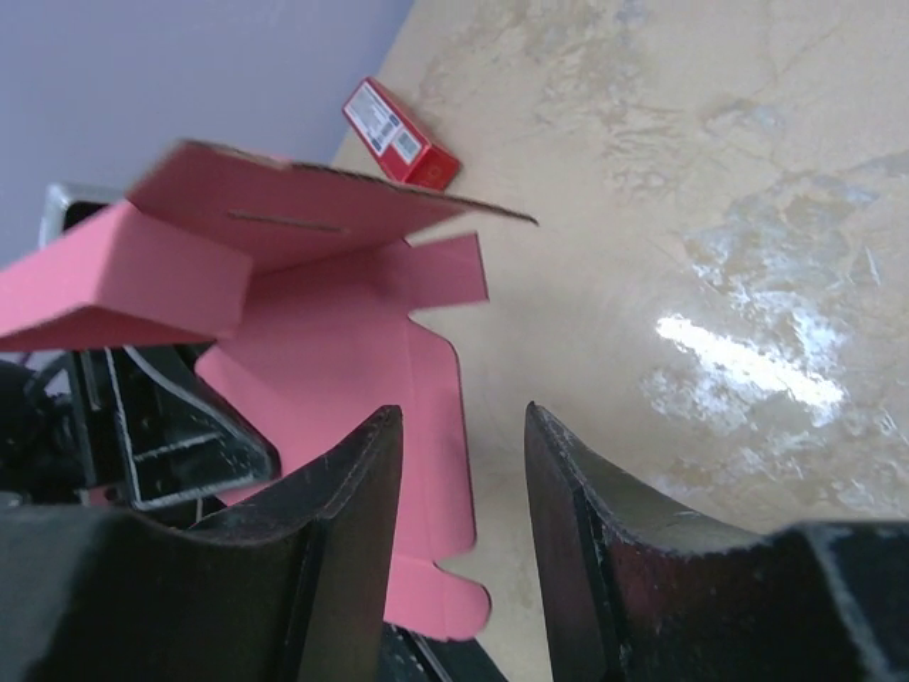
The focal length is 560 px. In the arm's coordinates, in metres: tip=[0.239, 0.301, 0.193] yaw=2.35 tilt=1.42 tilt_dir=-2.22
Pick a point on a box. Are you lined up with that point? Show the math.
Box: pixel (412, 157)
Spot straight below the gripper: (714, 514)
Gap right in the image ≈ -0.167 m
Gap up in the image ≈ 0.309 m
Image right, in the arm's axes = (cos(yaw), sin(yaw)) = (cos(2.35), sin(2.35)) = (-0.703, 0.711)
Image up, in the arm's axes = (-sin(yaw), cos(yaw)) = (-0.711, -0.703)
Move = gap right × image right + gap up × image up = -0.167 × (-0.703, 0.711) + 0.309 × (-0.711, -0.703) = (-0.102, -0.336) m
Target = tip + move = (0.239, 0.301) + (-0.102, -0.336) = (0.137, -0.035) m
Distance to move = √((-0.102)² + (-0.336)²) = 0.351 m
Lined up (within 0.02 m)? 0.351 ≥ 0.02, so no
